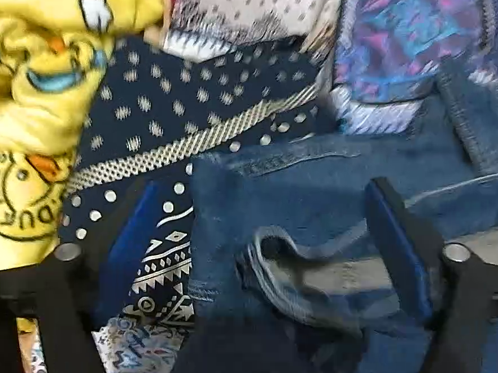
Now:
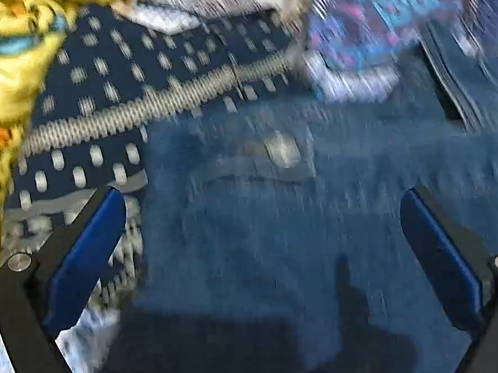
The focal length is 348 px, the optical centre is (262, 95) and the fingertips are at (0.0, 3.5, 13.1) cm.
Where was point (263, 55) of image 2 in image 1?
[293, 86]
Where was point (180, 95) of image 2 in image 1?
[220, 130]
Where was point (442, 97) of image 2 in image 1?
[455, 135]
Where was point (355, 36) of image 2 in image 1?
[379, 66]
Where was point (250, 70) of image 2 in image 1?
[282, 103]
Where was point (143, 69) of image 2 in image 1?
[183, 104]
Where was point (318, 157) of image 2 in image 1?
[345, 190]
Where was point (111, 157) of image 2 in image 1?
[160, 192]
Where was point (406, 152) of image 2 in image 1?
[424, 187]
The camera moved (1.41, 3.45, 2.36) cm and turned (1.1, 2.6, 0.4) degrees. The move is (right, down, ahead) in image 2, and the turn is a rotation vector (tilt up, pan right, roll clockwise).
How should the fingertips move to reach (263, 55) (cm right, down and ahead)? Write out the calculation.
Match in image 1: (293, 86)
Lens distortion: small
Corrected for the turn = (293, 86) rotated by (-1.1, -2.6, -0.4) degrees = (277, 93)
Disparity in y = 93 - 55 = 38 px
Pixels from centre = 93 - 95 = -2 px
Depth = (focal length · move down - pixels from centre · move ahead) / disparity = (348 · 3.45 - (-2) · 2.36) / 38 = (1200.6 - (-4.72)) / 38 = 1205.32 / 38 = 31.7 cm
Right of the camera = (x - centre x) · depth / focal length = (263 - 262) · 31.7 / 348 = 0.1 cm
Down from the camera = (y - centre y) · depth / focal length = (55 - 95) · 31.7 / 348 = -3.6 cm
Offset = (right, down, depth) - fingertips = (0.1, -3.6, 31.7) - (0.0, 3.5, 13.1) = (0.1, -7.1, 18.6) cm
Between the fingers? no
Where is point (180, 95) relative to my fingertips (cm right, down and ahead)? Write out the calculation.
Match in image 1: (220, 130)
Lens distortion: small
Corrected for the turn = (220, 130) rotated by (-1.1, -2.6, -0.4) degrees = (204, 137)
Disparity in y = 137 - 95 = 42 px
Pixels from centre = 137 - 95 = 42 px
Depth = (focal length · move down - pixels from centre · move ahead) / disparity = (348 · 3.45 - 42 · 2.36) / 42 = (1200.6 - 99.12) / 42 = 1101.48 / 42 = 26.2 cm
Right of the camera = (x - centre x) · depth / focal length = (180 - 262) · 26.2 / 348 = -6.2 cm
Down from the camera = (y - centre y) · depth / focal length = (95 - 95) · 26.2 / 348 = 0.0 cm
Offset = (right, down, depth) - fingertips = (-6.2, 0.0, 26.2) - (0.0, 3.5, 13.1) = (-6.2, -3.5, 13.1) cm
Between the fingers? no
